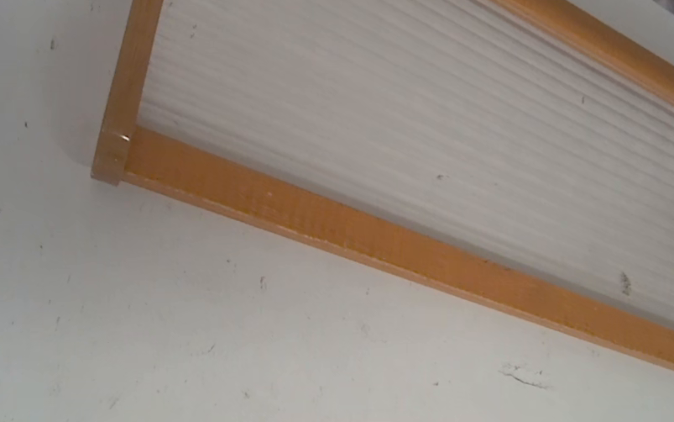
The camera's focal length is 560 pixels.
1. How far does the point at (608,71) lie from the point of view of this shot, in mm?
414 millimetres from the camera.
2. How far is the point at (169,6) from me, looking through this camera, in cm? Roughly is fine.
Close to 27 centimetres.
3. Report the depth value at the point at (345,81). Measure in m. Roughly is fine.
I'd estimate 0.31 metres.
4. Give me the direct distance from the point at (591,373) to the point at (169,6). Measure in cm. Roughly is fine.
Roughly 30 centimetres in a straight line.
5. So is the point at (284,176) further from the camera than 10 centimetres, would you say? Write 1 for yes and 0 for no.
1
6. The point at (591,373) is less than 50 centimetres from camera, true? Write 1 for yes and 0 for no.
1
